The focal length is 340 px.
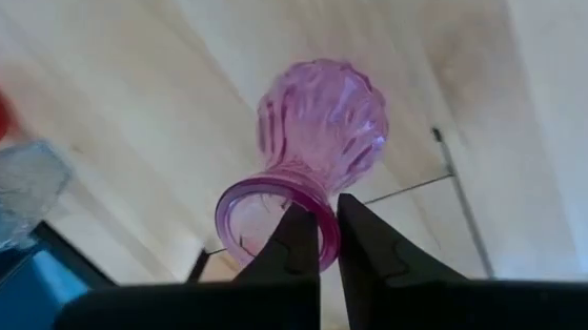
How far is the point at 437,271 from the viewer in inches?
2.44

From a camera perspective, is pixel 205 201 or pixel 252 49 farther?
pixel 205 201

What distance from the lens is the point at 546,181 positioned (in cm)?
24.5

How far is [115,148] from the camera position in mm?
297

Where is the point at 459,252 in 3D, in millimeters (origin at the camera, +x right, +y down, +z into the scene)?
(141, 75, 295)

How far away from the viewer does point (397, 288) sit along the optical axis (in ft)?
0.18

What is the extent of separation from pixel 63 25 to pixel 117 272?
31.5 centimetres

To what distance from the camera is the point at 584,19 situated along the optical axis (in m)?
0.19

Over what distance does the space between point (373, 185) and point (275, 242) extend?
160 millimetres

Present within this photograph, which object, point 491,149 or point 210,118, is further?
point 491,149

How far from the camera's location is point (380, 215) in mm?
285

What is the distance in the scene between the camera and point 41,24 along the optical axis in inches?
7.73

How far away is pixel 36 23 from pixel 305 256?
0.23 m

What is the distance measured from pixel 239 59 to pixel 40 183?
0.738 feet

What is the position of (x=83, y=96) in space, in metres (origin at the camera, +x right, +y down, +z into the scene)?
(-0.139, -0.045, 0.219)

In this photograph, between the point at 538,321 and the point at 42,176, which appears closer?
the point at 538,321

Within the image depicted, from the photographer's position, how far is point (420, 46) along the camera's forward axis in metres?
0.21
